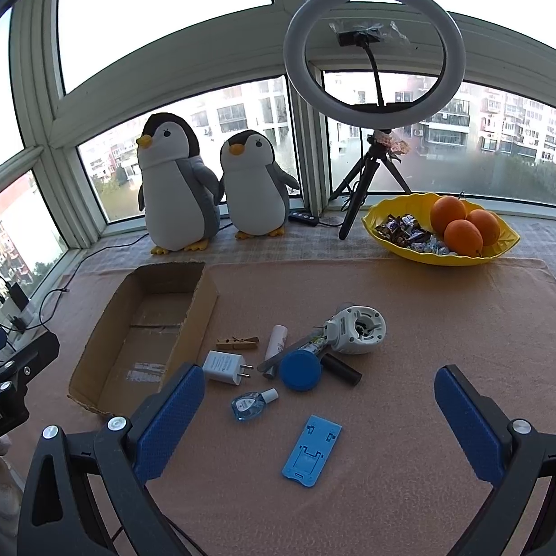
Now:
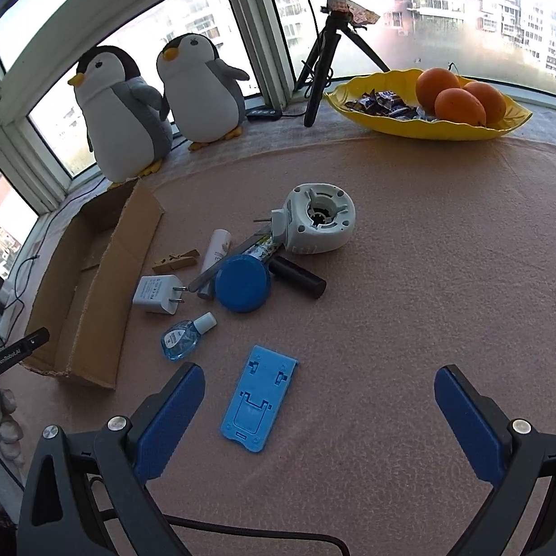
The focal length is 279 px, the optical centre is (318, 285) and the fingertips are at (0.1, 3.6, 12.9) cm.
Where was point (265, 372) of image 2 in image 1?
[319, 433]
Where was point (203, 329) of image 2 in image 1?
[268, 400]
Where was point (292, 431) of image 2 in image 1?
[336, 473]
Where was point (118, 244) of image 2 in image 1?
[190, 320]
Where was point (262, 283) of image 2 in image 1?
[317, 372]
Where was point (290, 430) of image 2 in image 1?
[335, 472]
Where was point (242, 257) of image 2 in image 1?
[302, 352]
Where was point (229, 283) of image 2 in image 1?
[291, 369]
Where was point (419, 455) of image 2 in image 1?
[421, 487]
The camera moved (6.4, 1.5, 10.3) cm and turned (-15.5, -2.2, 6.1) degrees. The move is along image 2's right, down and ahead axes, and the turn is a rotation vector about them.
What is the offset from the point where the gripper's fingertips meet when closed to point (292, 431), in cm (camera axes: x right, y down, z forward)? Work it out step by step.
In image 1: (336, 473)
Lens distortion: too large to triangulate
Estimated depth ~ 17.8 cm
Right of the camera ~ -1.9 cm
Down from the camera ~ 10.4 cm
Offset = (right, down, depth) - fingertips = (-1.9, 10.4, 17.8) - (0.1, 3.6, 12.9) = (-2.0, 6.8, 4.9) cm
Between the fingers? no
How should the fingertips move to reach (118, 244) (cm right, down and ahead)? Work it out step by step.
In image 1: (190, 320)
Lens distortion: too large to triangulate
Estimated depth ~ 24.4 cm
Right of the camera ~ -21.9 cm
Down from the camera ~ -4.5 cm
Offset = (right, down, depth) - fingertips = (-21.9, -4.5, 24.4) - (0.1, 3.6, 12.9) = (-22.0, -8.1, 11.5) cm
Between the fingers? no
